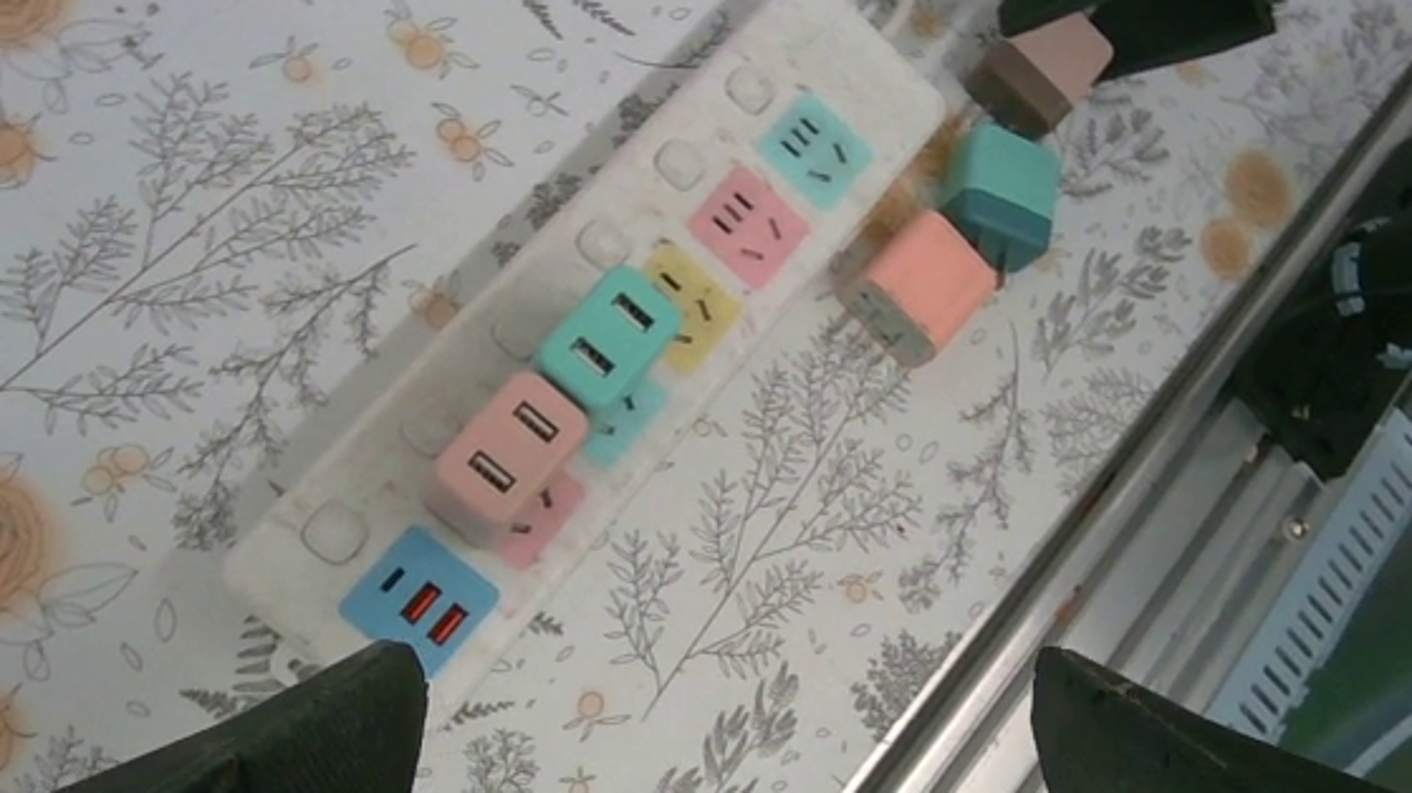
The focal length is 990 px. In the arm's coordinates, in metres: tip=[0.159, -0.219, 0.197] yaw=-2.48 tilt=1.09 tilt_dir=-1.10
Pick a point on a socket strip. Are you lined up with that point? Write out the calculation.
Socket strip: pixel (807, 46)
Spot straight below the gripper: (544, 698)
Error right in the image: about 0.082 m
Error up in the image: about 0.234 m
Image right, in the arm's axes = (cos(yaw), sin(yaw)) = (cos(-2.48), sin(-2.48)) = (-0.789, -0.614)
Image up, in the arm's axes = (-sin(yaw), cos(yaw)) = (0.614, -0.789)
Move = error right * image right + error up * image up = 0.082 * (-0.789, -0.614) + 0.234 * (0.614, -0.789) = (0.079, -0.235) m
Goal = tip + move = (0.159, -0.219) + (0.079, -0.235) = (0.238, -0.454) m
Length of the move = sqrt(0.079^2 + (-0.235)^2) = 0.248 m
Lined up (within 0.02 m)? 0.248 >= 0.02, so no
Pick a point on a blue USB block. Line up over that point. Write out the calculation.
Blue USB block: pixel (620, 329)
Spot straight below the gripper: (544, 698)
Error right in the image: about 0.006 m
Error up in the image: about 0.098 m
Image right, in the arm's axes = (cos(yaw), sin(yaw)) = (cos(-2.48), sin(-2.48)) = (-0.789, -0.614)
Image up, in the arm's axes = (-sin(yaw), cos(yaw)) = (0.614, -0.789)
Move = error right * image right + error up * image up = 0.006 * (-0.789, -0.614) + 0.098 * (0.614, -0.789) = (0.055, -0.081) m
Goal = tip + move = (0.159, -0.219) + (0.055, -0.081) = (0.214, -0.300) m
Length of the move = sqrt(0.055^2 + (-0.081)^2) = 0.098 m
Lined up before the move (within 0.02 m)? 0.098 >= 0.02, so no
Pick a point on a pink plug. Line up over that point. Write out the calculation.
Pink plug: pixel (930, 279)
Spot straight below the gripper: (544, 698)
Error right in the image: about 0.133 m
Error up in the image: about 0.153 m
Image right, in the arm's axes = (cos(yaw), sin(yaw)) = (cos(-2.48), sin(-2.48)) = (-0.789, -0.614)
Image up, in the arm's axes = (-sin(yaw), cos(yaw)) = (0.614, -0.789)
Move = error right * image right + error up * image up = 0.133 * (-0.789, -0.614) + 0.153 * (0.614, -0.789) = (-0.011, -0.202) m
Goal = tip + move = (0.159, -0.219) + (-0.011, -0.202) = (0.148, -0.421) m
Length of the move = sqrt((-0.011)^2 + (-0.202)^2) = 0.202 m
Lined up before the move (within 0.02 m)? 0.202 >= 0.02, so no
